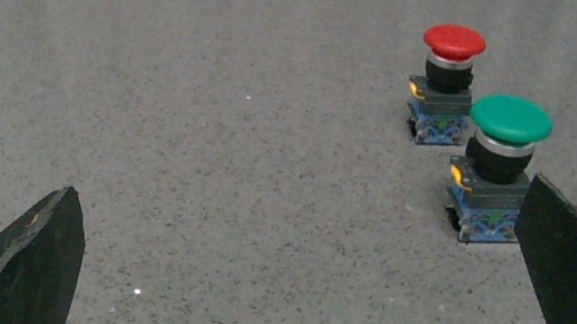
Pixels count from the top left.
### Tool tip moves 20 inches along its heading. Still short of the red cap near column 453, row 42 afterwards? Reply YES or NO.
NO

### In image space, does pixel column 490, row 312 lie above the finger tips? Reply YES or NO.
NO

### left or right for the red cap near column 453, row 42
right

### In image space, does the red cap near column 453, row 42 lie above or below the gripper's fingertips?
above

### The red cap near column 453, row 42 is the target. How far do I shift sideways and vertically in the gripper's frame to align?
4.9 inches to the right / 3.3 inches down

